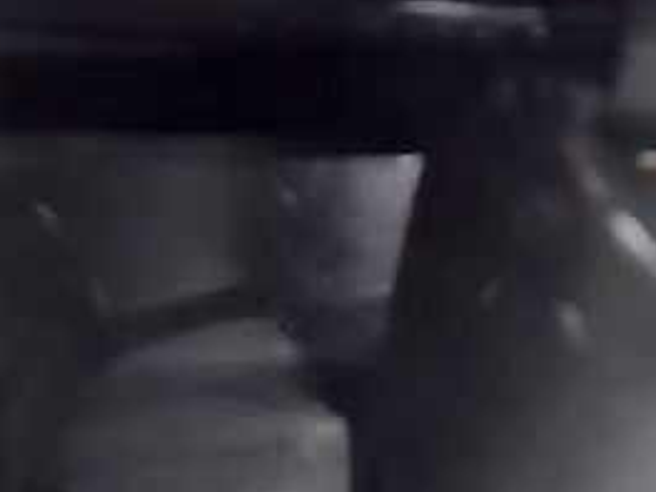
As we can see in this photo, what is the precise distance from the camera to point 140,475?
107mm

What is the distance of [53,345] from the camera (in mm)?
92

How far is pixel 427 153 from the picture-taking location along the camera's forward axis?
0.06 m

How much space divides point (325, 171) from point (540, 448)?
37 millimetres

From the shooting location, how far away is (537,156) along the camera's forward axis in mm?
51

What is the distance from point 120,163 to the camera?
7.8cm

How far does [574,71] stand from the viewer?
0.175 ft

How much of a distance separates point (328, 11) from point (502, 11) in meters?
0.01

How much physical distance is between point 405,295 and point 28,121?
1.68 inches

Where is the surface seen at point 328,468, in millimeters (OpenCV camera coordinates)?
(0, 32, 110)

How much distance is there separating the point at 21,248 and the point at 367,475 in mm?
45

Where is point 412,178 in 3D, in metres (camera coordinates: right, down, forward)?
(0.009, -0.007, 0.081)

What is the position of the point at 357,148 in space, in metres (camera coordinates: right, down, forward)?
(0.003, -0.010, 0.079)

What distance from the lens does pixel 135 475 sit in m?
0.11

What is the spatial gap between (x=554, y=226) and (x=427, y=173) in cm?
1.4

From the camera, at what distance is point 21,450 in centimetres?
10.3

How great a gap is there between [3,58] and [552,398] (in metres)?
0.07

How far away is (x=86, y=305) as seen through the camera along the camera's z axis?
3.49 inches
